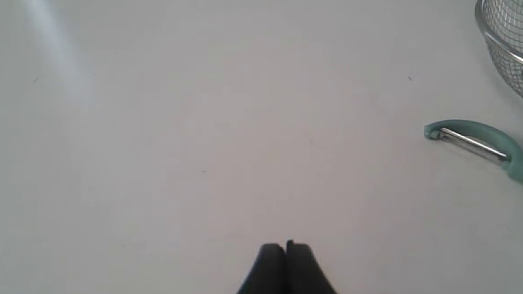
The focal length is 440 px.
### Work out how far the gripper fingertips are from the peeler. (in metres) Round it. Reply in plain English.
Distance from the claw tips to the peeler is estimated at 0.26 m.

